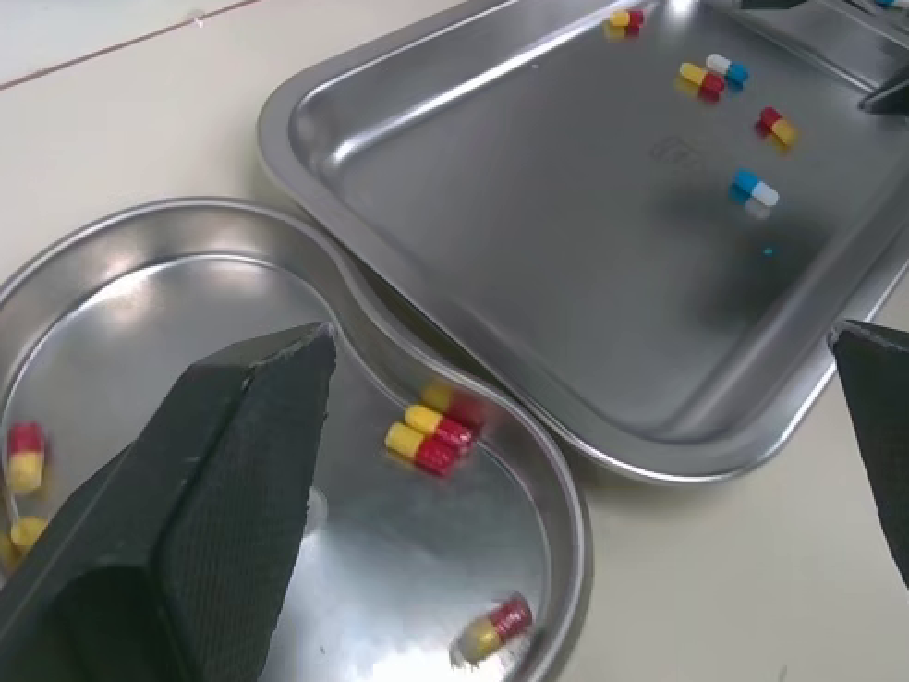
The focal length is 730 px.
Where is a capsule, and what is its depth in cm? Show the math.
Position in the image: (510, 620)
Endpoints: (453, 657), (528, 607)
Size in the image = √((528 - 453)² + (657 - 607)²) = 90 px
Real size ≈ 2.2 cm
Depth = focal length × real size / size in the image = 730 × 2.2 / 90 = 17.8 cm
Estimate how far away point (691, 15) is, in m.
0.399
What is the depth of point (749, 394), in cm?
22.4
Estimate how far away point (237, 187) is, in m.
0.255
